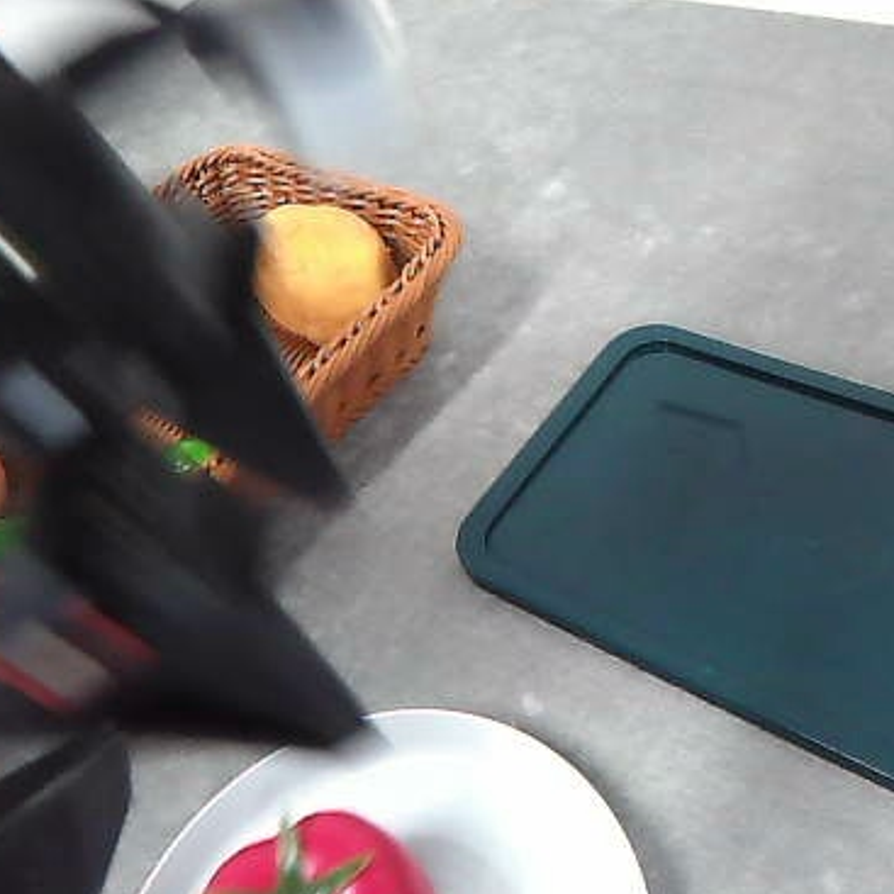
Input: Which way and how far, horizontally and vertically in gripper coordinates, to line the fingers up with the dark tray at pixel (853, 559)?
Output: Right: 0.124 m, then down: 0.105 m
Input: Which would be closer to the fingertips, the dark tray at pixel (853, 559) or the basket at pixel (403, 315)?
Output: The dark tray
